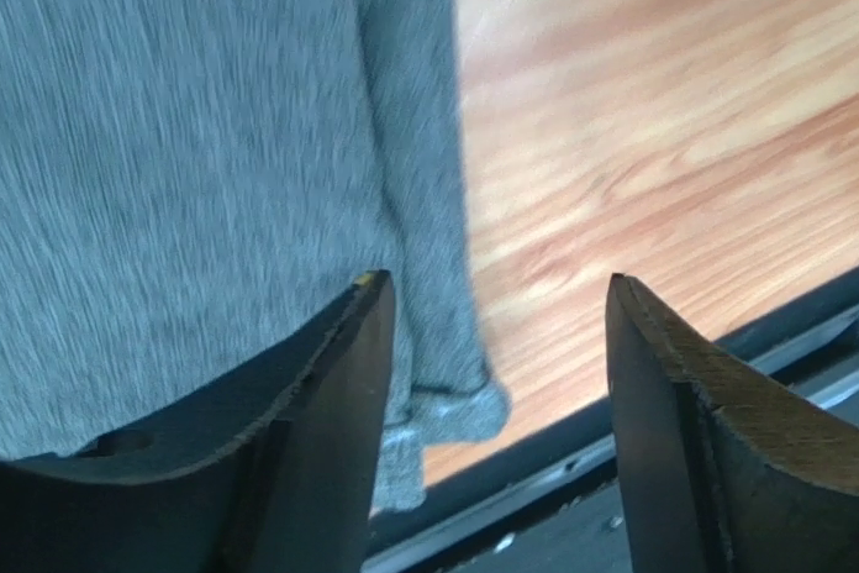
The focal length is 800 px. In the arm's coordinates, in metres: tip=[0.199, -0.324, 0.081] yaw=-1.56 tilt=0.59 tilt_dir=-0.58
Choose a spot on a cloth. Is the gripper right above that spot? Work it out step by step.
Cloth: pixel (83, 101)
Going straight down, the gripper lands at: (404, 164)
Gap right in the image ≈ -0.074 m
Gap up in the image ≈ 0.025 m
Image right, in the arm's axes = (cos(yaw), sin(yaw)) = (cos(-1.56), sin(-1.56)) = (0.011, -1.000)
Image up, in the arm's axes = (-sin(yaw), cos(yaw)) = (1.000, 0.011)
Move = gap right × image right + gap up × image up = -0.074 × (0.011, -1.000) + 0.025 × (1.000, 0.011) = (0.024, 0.074) m
Goal = tip + move = (0.199, -0.324) + (0.024, 0.074) = (0.223, -0.250) m
Length of the move = √(0.024² + 0.074²) = 0.078 m
Lined up (within 0.02 m)? 0.078 ≥ 0.02, so no
